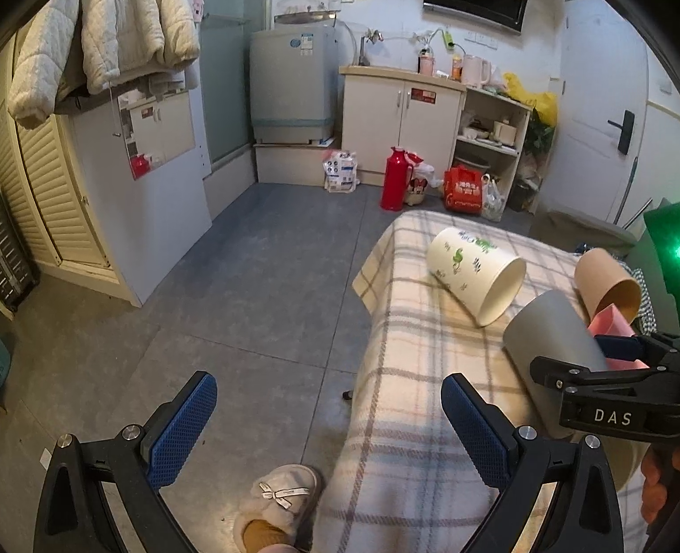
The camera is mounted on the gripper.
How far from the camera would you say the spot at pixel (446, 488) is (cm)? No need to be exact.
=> 12
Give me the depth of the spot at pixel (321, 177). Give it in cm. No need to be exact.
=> 168
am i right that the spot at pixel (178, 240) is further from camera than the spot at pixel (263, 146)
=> No.
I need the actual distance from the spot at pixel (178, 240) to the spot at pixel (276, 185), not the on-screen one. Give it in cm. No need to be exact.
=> 87
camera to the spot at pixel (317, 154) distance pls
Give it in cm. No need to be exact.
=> 158
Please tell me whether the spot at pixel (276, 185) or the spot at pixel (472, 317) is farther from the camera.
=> spot at pixel (276, 185)
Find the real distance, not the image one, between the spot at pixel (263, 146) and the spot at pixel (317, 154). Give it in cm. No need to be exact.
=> 37
